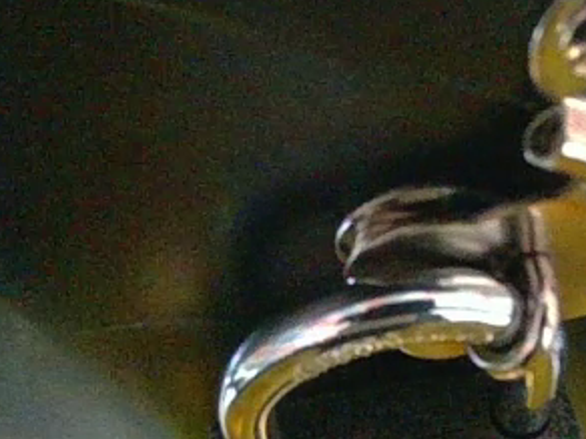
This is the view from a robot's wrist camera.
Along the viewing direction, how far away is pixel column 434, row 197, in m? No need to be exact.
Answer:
0.06
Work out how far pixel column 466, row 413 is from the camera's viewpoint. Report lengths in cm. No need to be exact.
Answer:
7
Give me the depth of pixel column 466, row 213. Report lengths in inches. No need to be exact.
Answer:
2
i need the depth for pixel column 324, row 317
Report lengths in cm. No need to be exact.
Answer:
6
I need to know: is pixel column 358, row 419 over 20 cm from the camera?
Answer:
no
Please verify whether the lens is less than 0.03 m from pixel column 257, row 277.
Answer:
no
